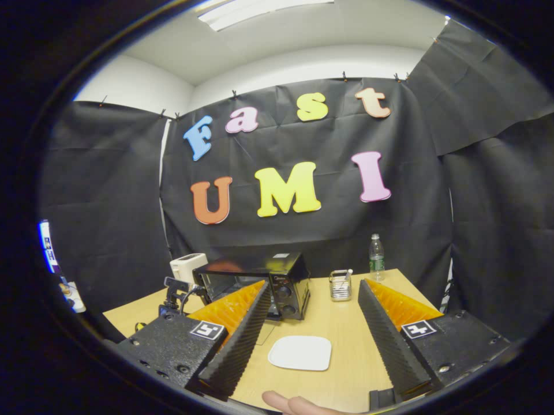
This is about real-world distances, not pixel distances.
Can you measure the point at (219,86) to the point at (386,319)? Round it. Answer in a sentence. Measured in 3D, the distance from the point at (219,86) to the point at (386,319) is 2.13m.
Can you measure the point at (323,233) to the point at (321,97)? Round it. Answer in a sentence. Measured in 3D, the distance from the point at (323,233) to the point at (321,97) is 1.01m.
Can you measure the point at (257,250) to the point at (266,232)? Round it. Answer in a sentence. Measured in 3D, the distance from the point at (257,250) to the point at (266,232) is 0.13m.
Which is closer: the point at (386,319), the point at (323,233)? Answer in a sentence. Between the point at (323,233) and the point at (386,319), the nearer to the camera turns out to be the point at (386,319).
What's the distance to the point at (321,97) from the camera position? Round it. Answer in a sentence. Relative to the camera, the point at (321,97) sits at a depth of 1.03m.
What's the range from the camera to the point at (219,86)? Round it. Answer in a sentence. The depth of the point at (219,86) is 1.44m.
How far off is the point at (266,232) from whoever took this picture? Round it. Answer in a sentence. As far as I can tell, the point at (266,232) is 1.04m from the camera.
